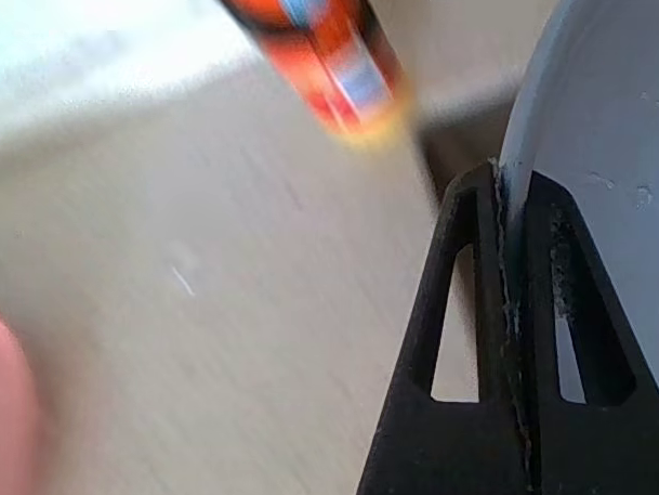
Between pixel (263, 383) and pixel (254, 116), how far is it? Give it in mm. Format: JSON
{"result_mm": 161}
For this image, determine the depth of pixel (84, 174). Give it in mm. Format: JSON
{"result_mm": 460}
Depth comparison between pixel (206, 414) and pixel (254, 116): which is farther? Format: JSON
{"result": "pixel (254, 116)"}
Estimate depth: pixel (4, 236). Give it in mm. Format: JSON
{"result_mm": 465}
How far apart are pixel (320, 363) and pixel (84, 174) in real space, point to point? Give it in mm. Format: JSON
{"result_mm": 210}
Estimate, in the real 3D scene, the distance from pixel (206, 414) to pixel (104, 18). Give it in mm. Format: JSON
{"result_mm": 245}
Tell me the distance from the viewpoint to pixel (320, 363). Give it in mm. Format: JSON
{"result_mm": 348}
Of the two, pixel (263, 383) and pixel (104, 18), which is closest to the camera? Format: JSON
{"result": "pixel (263, 383)"}
